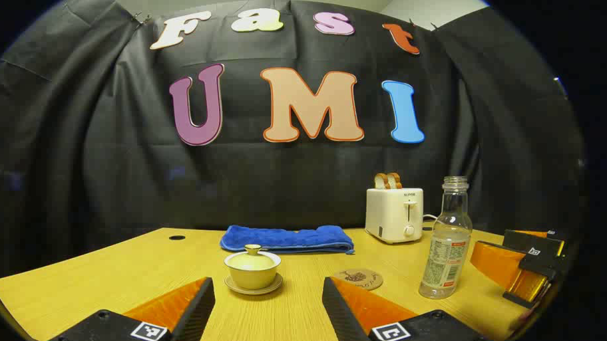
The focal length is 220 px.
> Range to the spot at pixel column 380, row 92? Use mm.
about 764 millimeters
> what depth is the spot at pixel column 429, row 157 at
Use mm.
about 722 millimeters
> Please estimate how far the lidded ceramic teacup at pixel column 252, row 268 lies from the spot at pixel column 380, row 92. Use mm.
about 813 millimeters
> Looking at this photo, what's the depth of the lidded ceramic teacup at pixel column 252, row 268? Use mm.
about 248 millimeters
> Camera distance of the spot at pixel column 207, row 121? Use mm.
about 650 millimeters
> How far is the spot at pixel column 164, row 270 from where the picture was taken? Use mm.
about 293 millimeters
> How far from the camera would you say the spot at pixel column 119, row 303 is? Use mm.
about 147 millimeters
